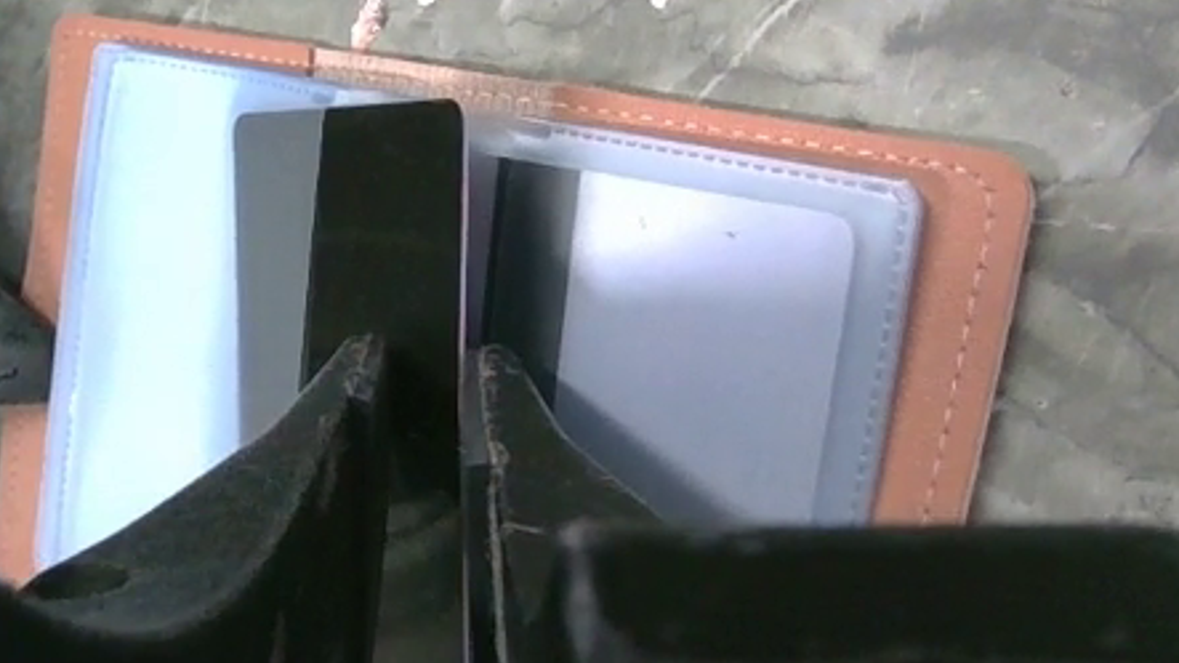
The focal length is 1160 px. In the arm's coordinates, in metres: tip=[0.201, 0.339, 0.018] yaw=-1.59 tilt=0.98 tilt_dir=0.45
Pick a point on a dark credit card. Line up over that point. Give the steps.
Dark credit card: at (387, 217)
Where the gripper would land: (491, 362)
Error right in the image ≈ -0.005 m
Error up in the image ≈ 0.021 m
Image right, in the arm's axes = (cos(yaw), sin(yaw)) = (cos(-1.59), sin(-1.59)) = (-0.019, -1.000)
Image up, in the arm's axes = (-sin(yaw), cos(yaw)) = (1.000, -0.019)
Move = error right * image right + error up * image up = -0.005 * (-0.019, -1.000) + 0.021 * (1.000, -0.019) = (0.021, 0.005) m
New position = tip + move = (0.201, 0.339) + (0.021, 0.005) = (0.222, 0.344) m
Length of the move = sqrt(0.021^2 + 0.005^2) = 0.022 m
Lined up before the move (within 0.02 m)? 0.022 >= 0.02, so no
